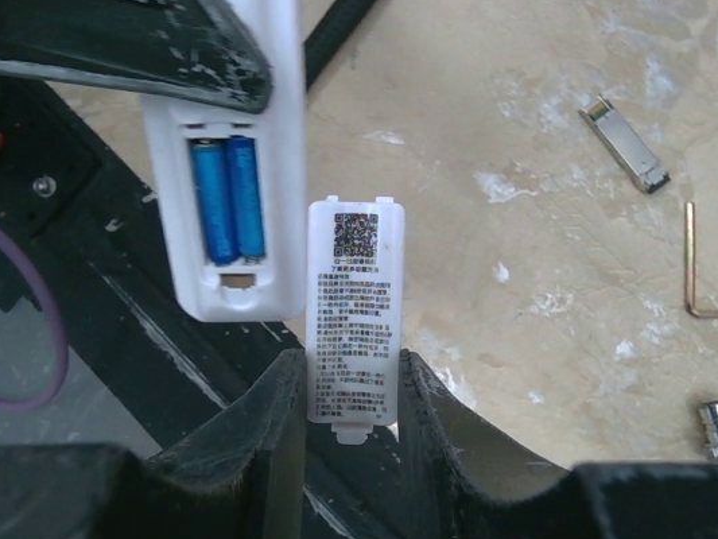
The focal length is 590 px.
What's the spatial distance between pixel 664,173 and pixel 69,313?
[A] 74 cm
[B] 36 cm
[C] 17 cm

[B] 36 cm

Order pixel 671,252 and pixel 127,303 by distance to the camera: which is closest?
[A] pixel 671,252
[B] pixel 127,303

[A] pixel 671,252

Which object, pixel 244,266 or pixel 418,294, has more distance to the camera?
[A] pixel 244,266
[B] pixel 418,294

[B] pixel 418,294

